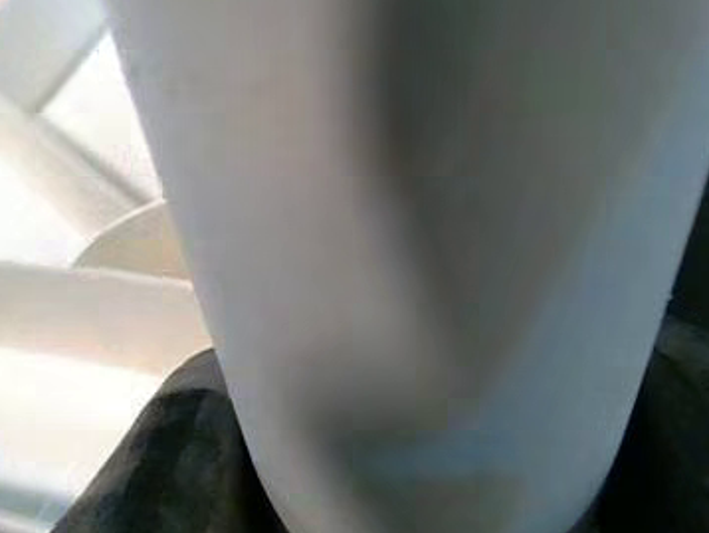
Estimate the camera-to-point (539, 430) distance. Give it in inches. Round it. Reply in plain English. The range from the camera to point (539, 430) is 2 inches.
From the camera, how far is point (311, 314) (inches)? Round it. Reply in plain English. The camera is separated from point (311, 314) by 2 inches.
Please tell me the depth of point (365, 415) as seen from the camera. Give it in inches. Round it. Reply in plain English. From where the picture was taken, point (365, 415) is about 2 inches away.
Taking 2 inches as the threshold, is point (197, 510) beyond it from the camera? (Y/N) Y.
